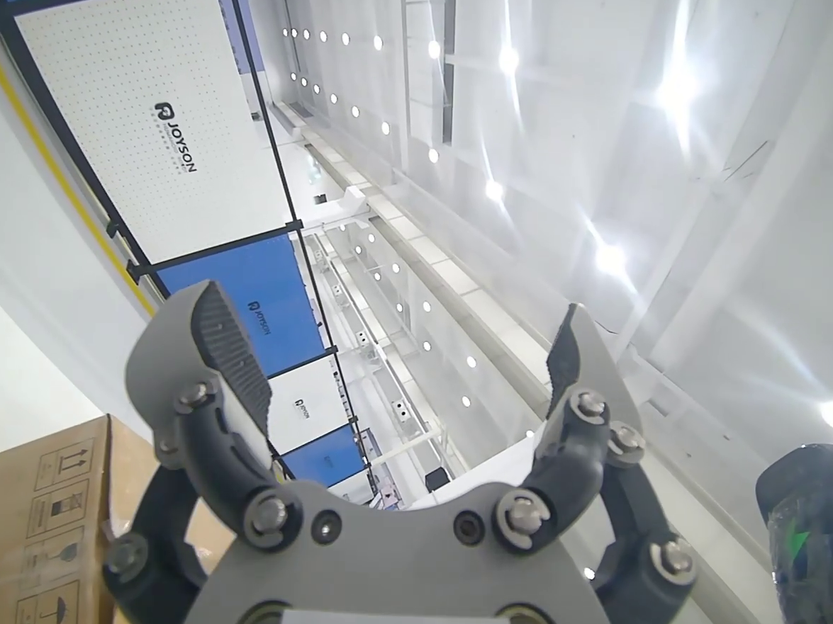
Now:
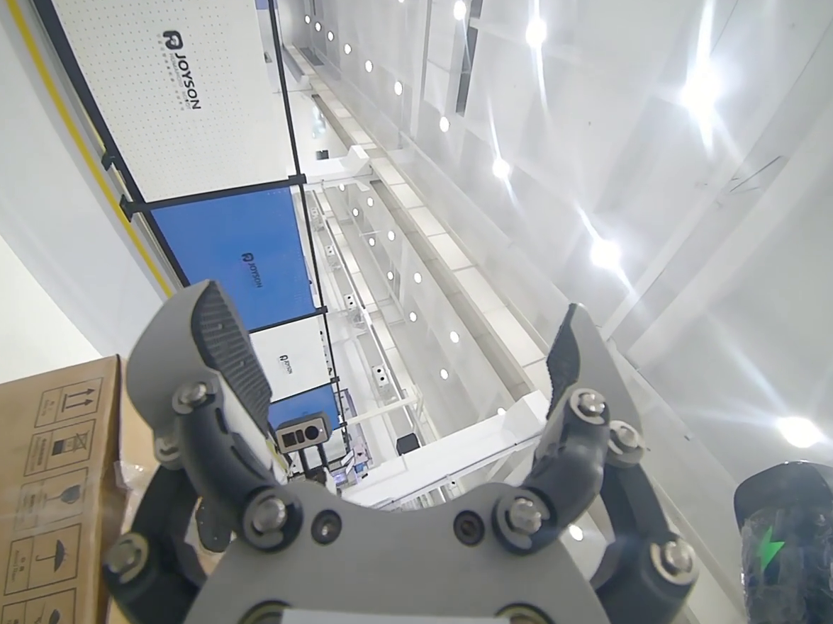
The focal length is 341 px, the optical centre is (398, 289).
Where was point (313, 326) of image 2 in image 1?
[326, 367]
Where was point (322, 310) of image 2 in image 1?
[333, 349]
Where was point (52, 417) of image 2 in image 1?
[49, 480]
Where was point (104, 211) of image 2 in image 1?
[112, 278]
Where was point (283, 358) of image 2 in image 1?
[298, 403]
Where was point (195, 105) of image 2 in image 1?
[191, 168]
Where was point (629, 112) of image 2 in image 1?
[610, 121]
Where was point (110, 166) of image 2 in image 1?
[115, 234]
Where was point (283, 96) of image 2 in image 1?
[273, 150]
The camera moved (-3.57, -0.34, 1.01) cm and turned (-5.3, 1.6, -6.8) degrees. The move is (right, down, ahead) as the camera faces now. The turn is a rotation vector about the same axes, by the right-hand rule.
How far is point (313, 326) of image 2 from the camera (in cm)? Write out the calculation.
Match in image 1: (326, 367)
Lens distortion: small
Corrected for the turn = (326, 367) rotated by (5.3, -1.6, 6.8) degrees = (310, 325)
Shift in x = 310 − 313 = -3 px, too small to triangulate
Depth ≈ 345.3 cm
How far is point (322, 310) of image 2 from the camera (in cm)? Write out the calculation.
Match in image 1: (333, 349)
Lens distortion: small
Corrected for the turn = (333, 349) rotated by (5.3, -1.6, 6.8) degrees = (319, 309)
Shift in x = 319 − 322 = -3 px, too small to triangulate
Depth ≈ 336.0 cm
